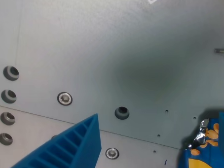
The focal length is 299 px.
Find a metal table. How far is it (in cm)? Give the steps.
Position in the image: (145, 52)
Edges: (154, 2), (154, 142)
Apparent size = 142 - 2 = 140 px
Real size ≈ 17.3 cm
Depth = focal length * real size / apparent size = 299 * 17.3 / 140 = 36.9 cm
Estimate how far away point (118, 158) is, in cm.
40.1
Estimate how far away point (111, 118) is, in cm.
37.5
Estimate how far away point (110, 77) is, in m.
0.35
